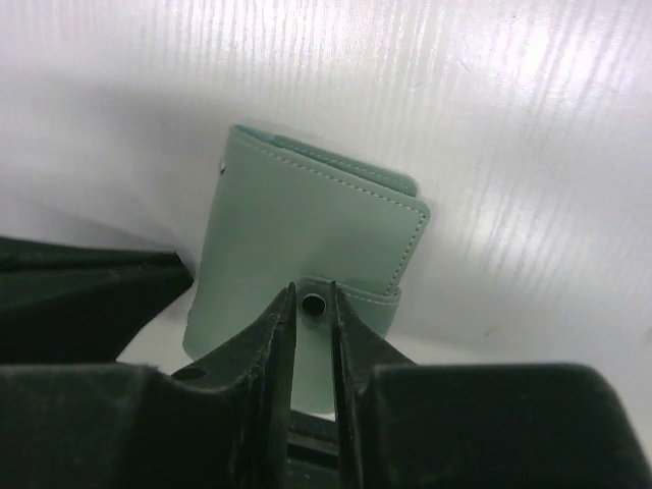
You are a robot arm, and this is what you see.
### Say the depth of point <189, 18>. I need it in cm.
14.6 cm.

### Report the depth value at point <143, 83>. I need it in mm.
156 mm.

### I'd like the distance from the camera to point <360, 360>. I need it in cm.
8.3 cm.

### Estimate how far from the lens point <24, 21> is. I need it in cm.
15.6 cm.

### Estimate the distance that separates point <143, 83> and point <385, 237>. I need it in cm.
11.3 cm.

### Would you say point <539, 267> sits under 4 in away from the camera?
No.

